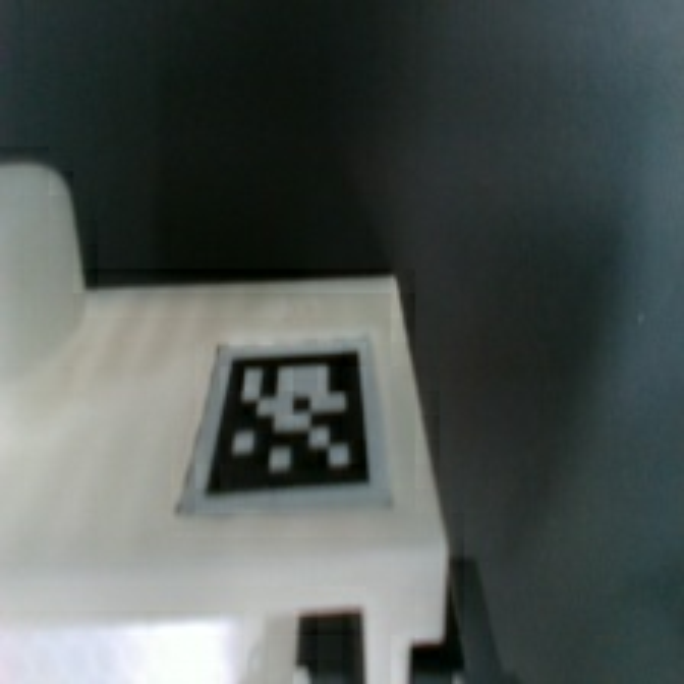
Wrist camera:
<question>Where along the depth axis is the spot at (654, 630), counting from the camera in cm? No need to be exact.</question>
<answer>12</answer>
<question>Please determine how far apart the spot at (654, 630) and the spot at (477, 557) are. I need it in cm. No need to be exact.</question>
<answer>5</answer>
<question>Which lies at the greater depth: the spot at (636, 642) or the spot at (395, 62)?</question>
<answer>spot at (636, 642)</answer>
<question>Distance of the spot at (132, 279) from camera < 4.2 centimetres? True or false?</question>
<answer>false</answer>
